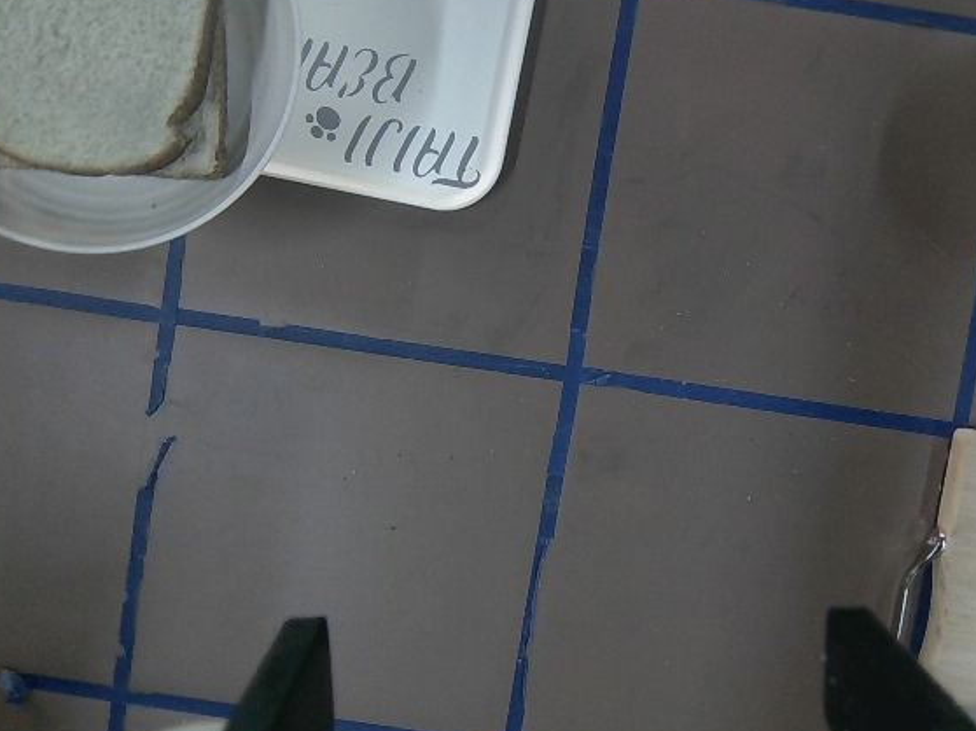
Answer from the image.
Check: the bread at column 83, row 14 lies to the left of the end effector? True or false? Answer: True
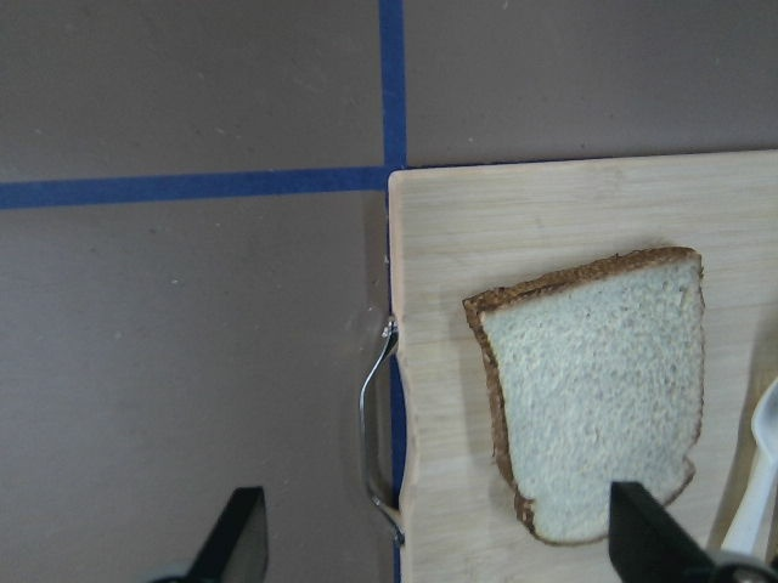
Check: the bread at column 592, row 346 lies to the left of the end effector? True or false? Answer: False
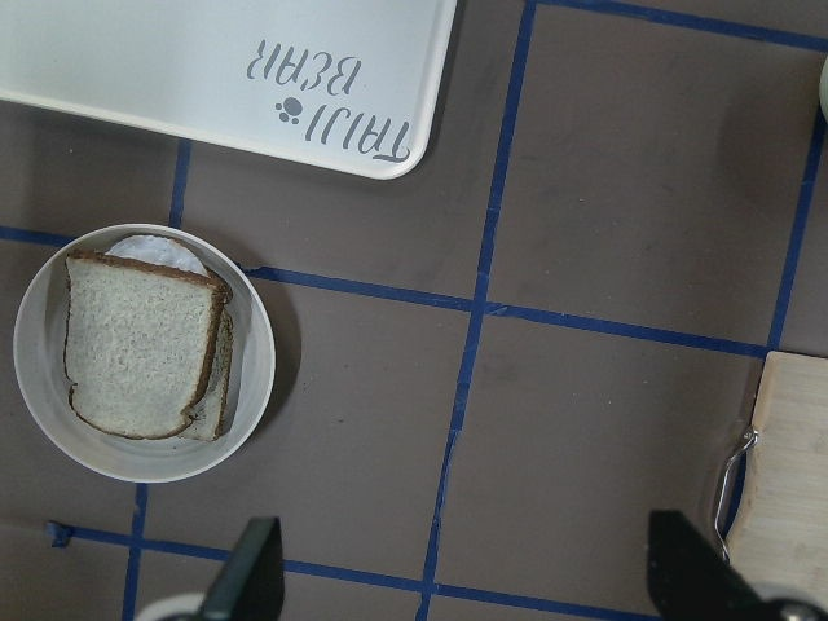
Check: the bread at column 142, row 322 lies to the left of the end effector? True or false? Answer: True
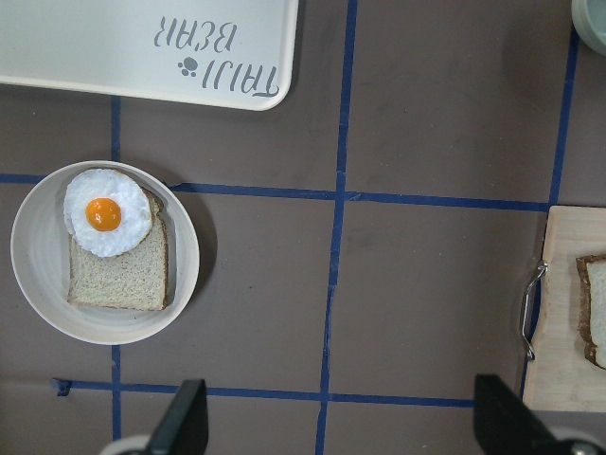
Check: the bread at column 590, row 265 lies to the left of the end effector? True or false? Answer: False
